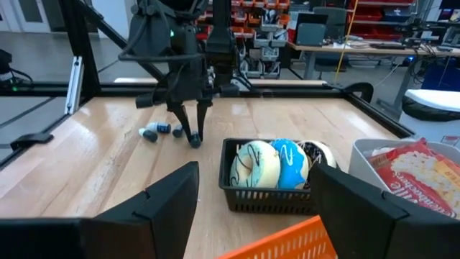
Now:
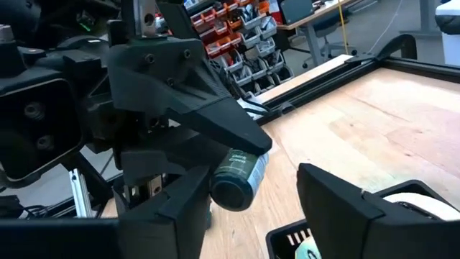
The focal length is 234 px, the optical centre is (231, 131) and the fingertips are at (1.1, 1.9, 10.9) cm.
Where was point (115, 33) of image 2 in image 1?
out of view
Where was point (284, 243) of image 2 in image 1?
[234, 148]
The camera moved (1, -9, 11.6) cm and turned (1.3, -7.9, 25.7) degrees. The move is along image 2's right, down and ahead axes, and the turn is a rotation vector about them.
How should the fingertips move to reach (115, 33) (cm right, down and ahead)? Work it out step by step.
Match in image 1: out of view, so can't triangulate
Depth ≈ 11.0 cm
Right of the camera = (x - centre x) · depth / focal length = (115 - 231) · 11.0 / 234 = -5.5 cm
Down from the camera = (y - centre y) · depth / focal length = (33 - 131) · 11.0 / 234 = -4.6 cm
From the fingertips = (right, down, depth) - fingertips = (-5.5, -4.6, 11.0) - (1.1, 1.9, 10.9) = (-6.6, -6.5, 0.1) cm
Is that point where the fingertips would close? no
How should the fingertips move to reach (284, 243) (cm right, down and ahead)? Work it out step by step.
Match in image 1: (234, 148)
Lens distortion: small
With the camera's turn undone = (234, 148) rotated by (-1.3, 7.9, -25.7) degrees = (274, 143)
Disparity in y = 143 - 243 = -100 px
Pixels from centre = 143 - 131 = 12 px
Depth = (focal length · move down - pixels from centre · move ahead) / disparity = (234 · (-9) - 12 · 11.6) / (-100) = (-2106 - 139.2) / (-100) = -2245.2 / (-100) = 22.5 cm
Right of the camera = (x - centre x) · depth / focal length = (284 - 231) · 22.5 / 234 = 5.1 cm
Down from the camera = (y - centre y) · depth / focal length = (243 - 131) · 22.5 / 234 = 10.8 cm
From the fingertips = (right, down, depth) - fingertips = (5.1, 10.8, 22.5) - (1.1, 1.9, 10.9) = (4.0, 8.9, 11.6) cm
Is that point where the fingertips would close? no
